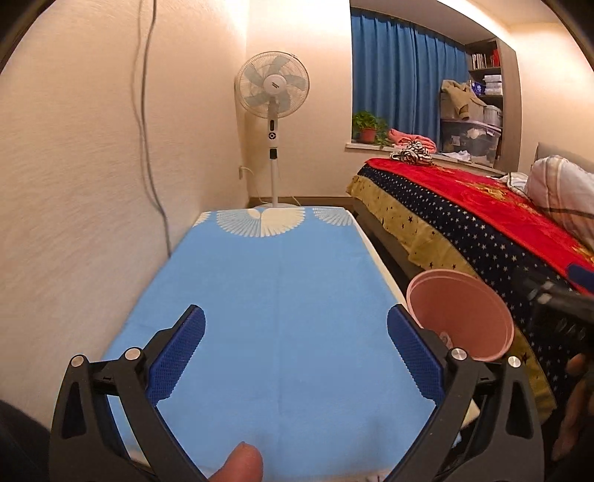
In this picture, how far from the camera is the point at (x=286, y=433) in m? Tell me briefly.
About 0.175 m from the camera.
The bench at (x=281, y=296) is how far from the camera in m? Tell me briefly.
Roughly 0.379 m.
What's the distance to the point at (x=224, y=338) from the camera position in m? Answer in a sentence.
It's 0.293 m away.
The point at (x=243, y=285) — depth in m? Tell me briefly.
0.405 m.
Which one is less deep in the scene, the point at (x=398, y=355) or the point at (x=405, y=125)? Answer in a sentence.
The point at (x=398, y=355) is closest.
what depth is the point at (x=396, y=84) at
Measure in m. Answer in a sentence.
The point at (x=396, y=84) sits about 1.880 m away.
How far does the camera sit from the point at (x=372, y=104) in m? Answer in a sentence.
I'd say 1.989 m.
